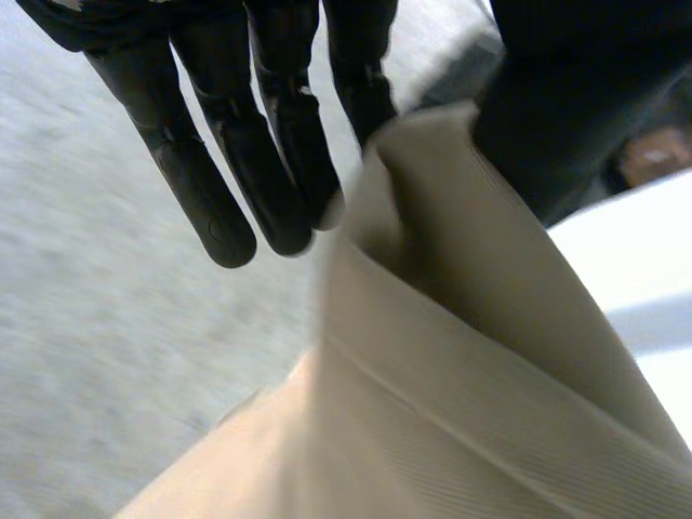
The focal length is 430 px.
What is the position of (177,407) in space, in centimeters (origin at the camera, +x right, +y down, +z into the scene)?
(-26.1, 22.2, 65.2)

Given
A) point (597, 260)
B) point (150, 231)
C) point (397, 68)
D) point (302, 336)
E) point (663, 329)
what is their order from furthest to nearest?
1. point (397, 68)
2. point (302, 336)
3. point (150, 231)
4. point (597, 260)
5. point (663, 329)

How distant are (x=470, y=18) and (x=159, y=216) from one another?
5.779ft

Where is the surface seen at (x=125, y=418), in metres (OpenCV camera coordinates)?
(-0.315, 0.222, 0.601)

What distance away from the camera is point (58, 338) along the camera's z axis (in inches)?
22.74

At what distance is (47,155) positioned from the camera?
0.64 m

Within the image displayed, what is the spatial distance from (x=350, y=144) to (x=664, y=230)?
2.702 ft

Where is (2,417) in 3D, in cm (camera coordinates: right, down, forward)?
(-42.1, 18.9, 51.5)

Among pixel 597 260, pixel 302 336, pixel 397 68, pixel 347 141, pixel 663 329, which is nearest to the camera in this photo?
pixel 663 329

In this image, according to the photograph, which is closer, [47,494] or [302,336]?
[47,494]

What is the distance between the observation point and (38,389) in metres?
0.55

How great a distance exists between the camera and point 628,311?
384 mm

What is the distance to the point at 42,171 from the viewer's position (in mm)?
630

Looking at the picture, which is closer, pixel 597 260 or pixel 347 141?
pixel 597 260

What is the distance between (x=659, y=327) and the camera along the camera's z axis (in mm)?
347

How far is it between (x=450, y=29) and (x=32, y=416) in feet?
6.11

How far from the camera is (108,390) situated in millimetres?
597

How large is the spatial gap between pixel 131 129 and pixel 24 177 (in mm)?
197

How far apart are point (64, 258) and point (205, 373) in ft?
0.90

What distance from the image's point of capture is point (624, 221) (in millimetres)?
534

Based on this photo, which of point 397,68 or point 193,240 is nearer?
point 193,240

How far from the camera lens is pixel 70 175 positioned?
65.3cm

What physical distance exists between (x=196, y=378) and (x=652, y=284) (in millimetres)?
627
